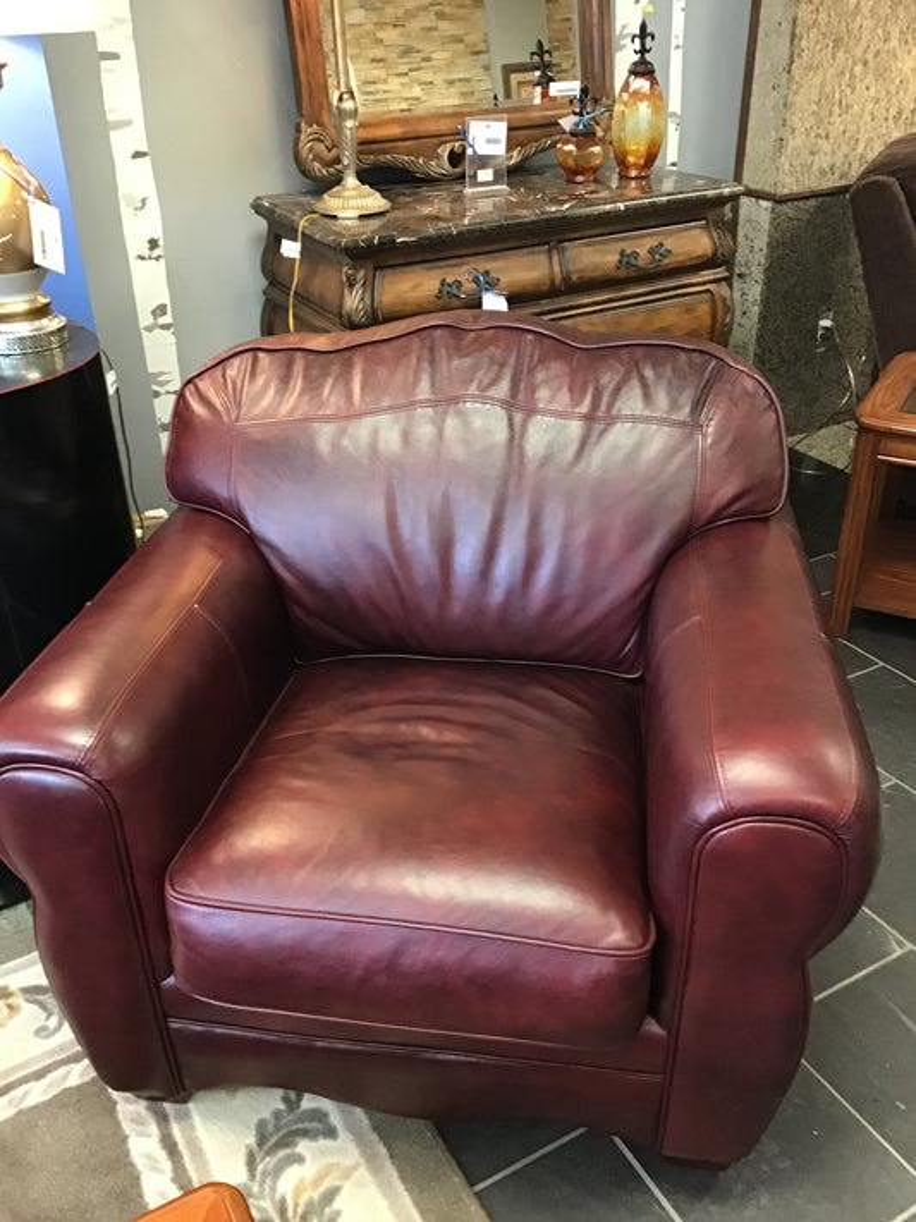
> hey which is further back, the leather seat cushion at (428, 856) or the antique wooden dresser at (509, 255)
antique wooden dresser
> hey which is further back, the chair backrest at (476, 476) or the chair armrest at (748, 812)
chair backrest
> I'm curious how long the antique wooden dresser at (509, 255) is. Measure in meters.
0.92
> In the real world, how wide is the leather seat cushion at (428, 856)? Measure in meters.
0.62
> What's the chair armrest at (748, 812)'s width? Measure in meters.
0.28
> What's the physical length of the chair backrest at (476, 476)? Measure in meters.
0.93
